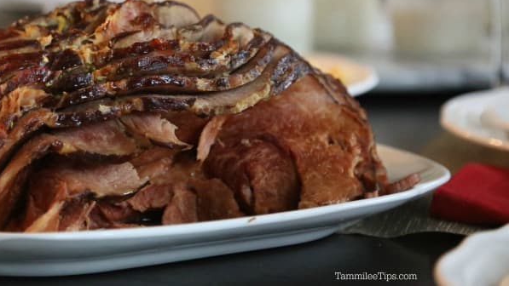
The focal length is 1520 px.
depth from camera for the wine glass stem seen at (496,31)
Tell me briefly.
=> It's roughly 109.0 cm from the lens.
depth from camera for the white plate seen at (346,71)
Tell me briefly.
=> It's roughly 105.4 cm from the lens.
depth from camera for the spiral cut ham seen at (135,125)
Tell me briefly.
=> It's roughly 74.9 cm from the lens.
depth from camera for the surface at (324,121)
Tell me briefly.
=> It's roughly 78.7 cm from the lens.
